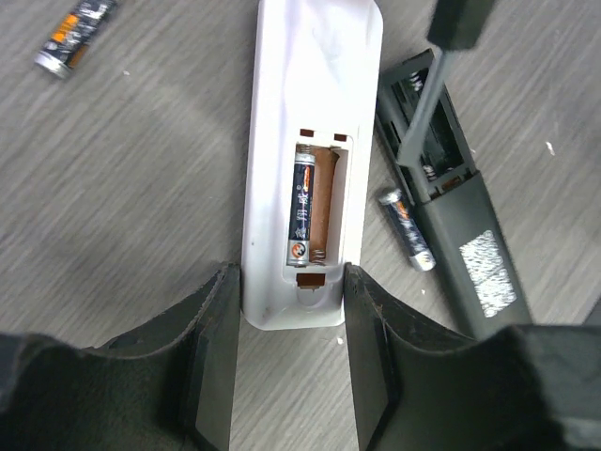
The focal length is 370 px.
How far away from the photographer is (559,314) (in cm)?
21.9

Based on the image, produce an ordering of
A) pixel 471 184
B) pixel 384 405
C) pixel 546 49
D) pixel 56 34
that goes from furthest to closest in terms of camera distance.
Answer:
pixel 546 49 > pixel 471 184 > pixel 56 34 > pixel 384 405

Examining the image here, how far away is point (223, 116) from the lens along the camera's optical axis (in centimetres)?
14.8

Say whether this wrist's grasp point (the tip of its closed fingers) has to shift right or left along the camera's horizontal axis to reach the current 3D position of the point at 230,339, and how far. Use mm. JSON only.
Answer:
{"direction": "left", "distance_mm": 19}

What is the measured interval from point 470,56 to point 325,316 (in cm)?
14.8

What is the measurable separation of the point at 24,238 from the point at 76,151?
3.6 cm

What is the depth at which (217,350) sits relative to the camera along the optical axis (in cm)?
9.8

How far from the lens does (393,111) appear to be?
0.161m

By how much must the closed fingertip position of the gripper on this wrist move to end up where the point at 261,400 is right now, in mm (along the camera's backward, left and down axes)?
(-13, 14, 59)

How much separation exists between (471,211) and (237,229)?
10.9 centimetres

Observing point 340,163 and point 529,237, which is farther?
point 529,237

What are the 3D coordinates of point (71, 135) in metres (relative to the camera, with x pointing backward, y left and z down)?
(-0.132, 0.083, -0.033)

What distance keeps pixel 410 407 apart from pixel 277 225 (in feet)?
0.273

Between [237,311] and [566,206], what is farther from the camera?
[566,206]

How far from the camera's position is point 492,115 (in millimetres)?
191

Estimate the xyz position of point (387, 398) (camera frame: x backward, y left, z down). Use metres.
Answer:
(-0.077, -0.018, 0.036)

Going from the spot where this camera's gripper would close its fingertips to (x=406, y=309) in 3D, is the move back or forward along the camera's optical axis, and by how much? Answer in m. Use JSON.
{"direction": "back", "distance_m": 0.052}

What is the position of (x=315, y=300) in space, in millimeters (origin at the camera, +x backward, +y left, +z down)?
(-143, -6, 28)

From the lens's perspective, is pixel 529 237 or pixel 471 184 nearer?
pixel 471 184

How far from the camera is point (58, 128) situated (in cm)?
13.0

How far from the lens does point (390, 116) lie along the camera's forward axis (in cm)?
16.1

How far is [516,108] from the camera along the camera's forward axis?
7.72 inches

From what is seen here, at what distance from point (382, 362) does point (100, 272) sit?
11.0 centimetres

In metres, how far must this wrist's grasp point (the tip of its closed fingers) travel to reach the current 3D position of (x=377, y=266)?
0.048

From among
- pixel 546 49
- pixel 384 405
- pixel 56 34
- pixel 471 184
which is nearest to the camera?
pixel 384 405

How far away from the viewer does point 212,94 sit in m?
0.146
